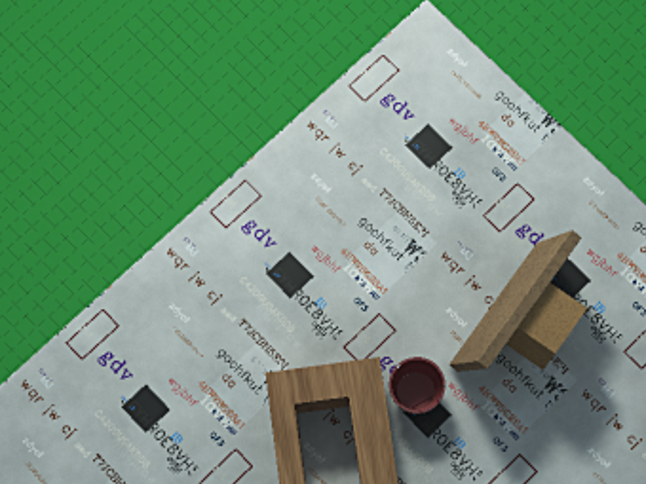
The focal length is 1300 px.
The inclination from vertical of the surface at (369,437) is 90 deg.
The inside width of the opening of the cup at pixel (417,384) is 0.04 meters.
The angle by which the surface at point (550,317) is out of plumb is 90 deg.
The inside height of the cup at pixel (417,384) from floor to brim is 0.03 meters.
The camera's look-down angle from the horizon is 73 deg.
